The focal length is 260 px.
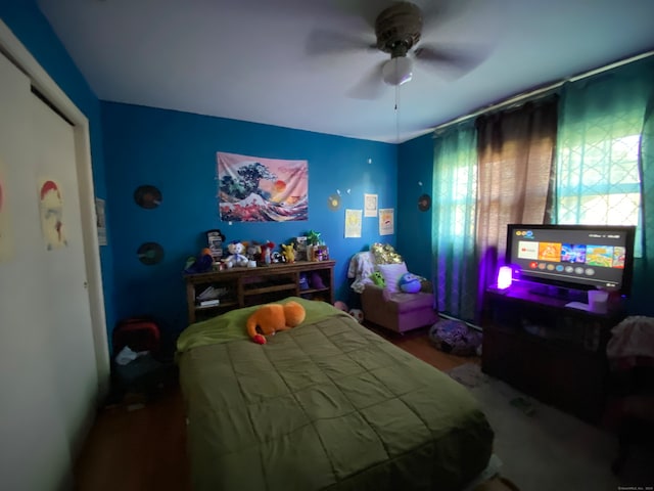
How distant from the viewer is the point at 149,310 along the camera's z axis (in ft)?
8.41

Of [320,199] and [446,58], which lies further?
[320,199]

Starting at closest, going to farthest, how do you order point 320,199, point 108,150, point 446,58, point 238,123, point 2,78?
point 2,78, point 446,58, point 108,150, point 238,123, point 320,199

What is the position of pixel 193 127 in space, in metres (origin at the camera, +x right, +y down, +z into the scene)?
(-1.35, -1.19, 2.63)

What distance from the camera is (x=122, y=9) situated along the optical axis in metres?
1.33

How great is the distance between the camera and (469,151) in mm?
2855

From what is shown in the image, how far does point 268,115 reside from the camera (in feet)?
8.87

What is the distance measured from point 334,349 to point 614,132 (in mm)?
2559

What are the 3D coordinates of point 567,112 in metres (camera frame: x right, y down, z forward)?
(1.96, -1.09, 2.13)

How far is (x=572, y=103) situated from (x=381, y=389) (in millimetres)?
2643

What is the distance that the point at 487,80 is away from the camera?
209cm

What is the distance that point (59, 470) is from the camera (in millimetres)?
1249

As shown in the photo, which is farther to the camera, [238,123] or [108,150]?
[238,123]

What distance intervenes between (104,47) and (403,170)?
3.34 metres

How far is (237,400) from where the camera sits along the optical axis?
123 cm

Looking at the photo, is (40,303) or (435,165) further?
(435,165)

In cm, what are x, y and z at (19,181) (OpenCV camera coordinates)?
(-130, -27, 111)

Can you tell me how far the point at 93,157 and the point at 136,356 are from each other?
5.48 ft

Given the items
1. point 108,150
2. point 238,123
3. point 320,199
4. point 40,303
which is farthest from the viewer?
point 320,199

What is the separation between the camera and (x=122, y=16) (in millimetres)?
1376

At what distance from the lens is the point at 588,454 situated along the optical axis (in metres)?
1.51

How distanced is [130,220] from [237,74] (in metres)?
1.66

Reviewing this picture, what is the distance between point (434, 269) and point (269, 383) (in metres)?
2.62
